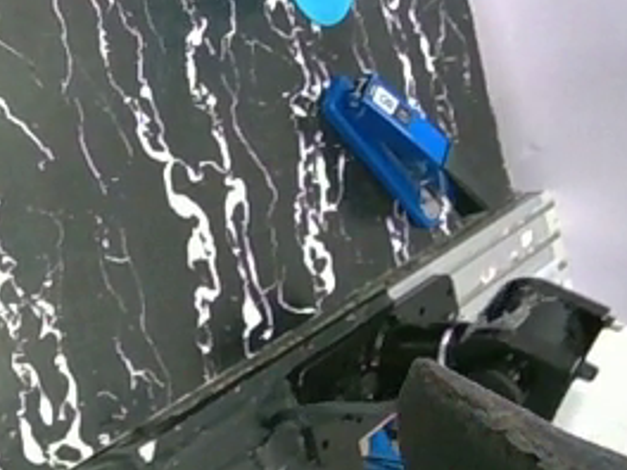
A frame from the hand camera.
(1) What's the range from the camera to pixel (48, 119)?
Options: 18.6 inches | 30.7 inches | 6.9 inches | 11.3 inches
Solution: 18.6 inches
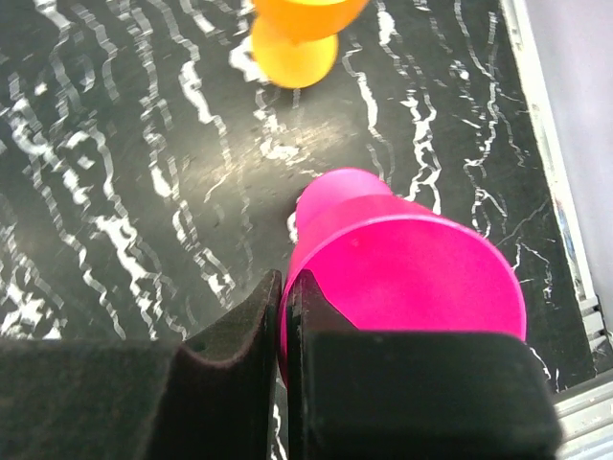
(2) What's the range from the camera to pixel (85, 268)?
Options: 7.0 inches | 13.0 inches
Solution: 13.0 inches
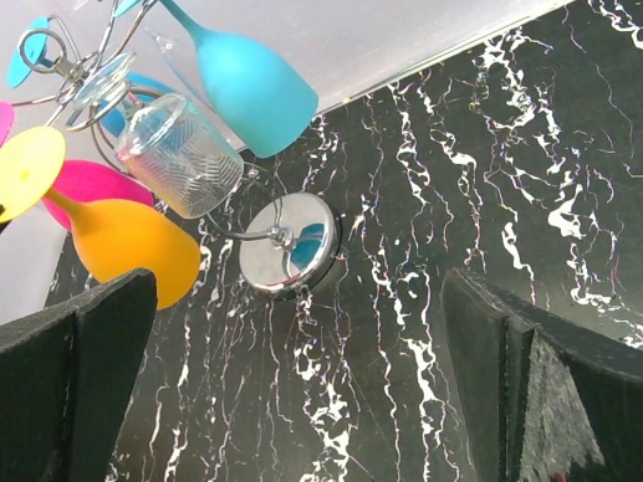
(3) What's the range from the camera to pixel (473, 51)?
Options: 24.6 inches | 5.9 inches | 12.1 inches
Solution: 24.6 inches
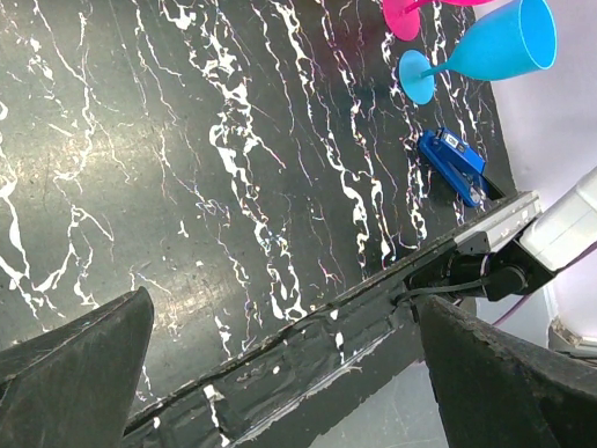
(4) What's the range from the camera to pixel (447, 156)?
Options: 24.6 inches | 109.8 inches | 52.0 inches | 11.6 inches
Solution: 24.6 inches
